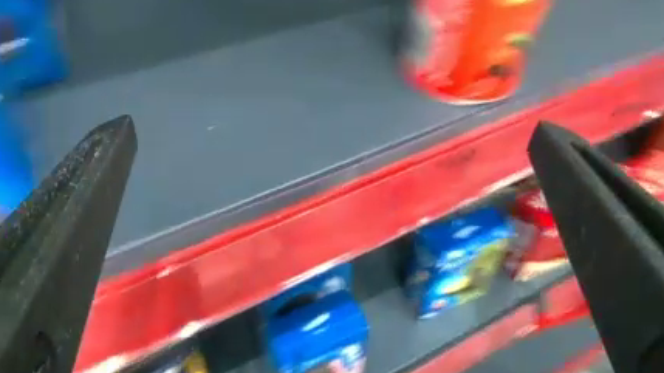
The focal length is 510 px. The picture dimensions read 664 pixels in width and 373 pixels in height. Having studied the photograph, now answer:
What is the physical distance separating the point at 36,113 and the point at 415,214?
20.9 centimetres

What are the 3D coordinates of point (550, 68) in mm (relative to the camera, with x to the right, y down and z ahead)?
(129, -70, 308)

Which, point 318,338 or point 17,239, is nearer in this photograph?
point 17,239

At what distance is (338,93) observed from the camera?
27.9 cm

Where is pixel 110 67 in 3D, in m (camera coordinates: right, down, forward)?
(-0.127, -0.069, 0.279)

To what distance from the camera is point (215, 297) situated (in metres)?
0.234

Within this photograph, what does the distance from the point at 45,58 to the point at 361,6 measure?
19.8cm

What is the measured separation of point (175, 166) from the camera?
23.5 centimetres

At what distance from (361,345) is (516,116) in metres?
0.313

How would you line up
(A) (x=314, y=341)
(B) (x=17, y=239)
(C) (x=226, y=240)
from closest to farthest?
1. (B) (x=17, y=239)
2. (C) (x=226, y=240)
3. (A) (x=314, y=341)

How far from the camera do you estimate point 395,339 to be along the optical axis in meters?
0.598

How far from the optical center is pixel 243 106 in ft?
0.873

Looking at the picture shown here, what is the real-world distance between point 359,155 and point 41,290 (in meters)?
0.185

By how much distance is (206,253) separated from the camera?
221mm

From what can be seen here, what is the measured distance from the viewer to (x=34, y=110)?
0.827ft

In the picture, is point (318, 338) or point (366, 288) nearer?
point (318, 338)

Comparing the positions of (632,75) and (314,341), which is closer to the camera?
(632,75)

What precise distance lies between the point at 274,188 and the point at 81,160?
13.3 centimetres

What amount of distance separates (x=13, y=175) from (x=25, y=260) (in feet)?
0.360

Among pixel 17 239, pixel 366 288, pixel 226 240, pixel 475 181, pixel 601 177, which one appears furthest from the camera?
pixel 366 288

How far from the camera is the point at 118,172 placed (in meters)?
0.109

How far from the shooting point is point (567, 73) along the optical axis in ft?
1.007

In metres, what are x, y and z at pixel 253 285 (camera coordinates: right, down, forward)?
(-0.038, 0.048, 0.244)
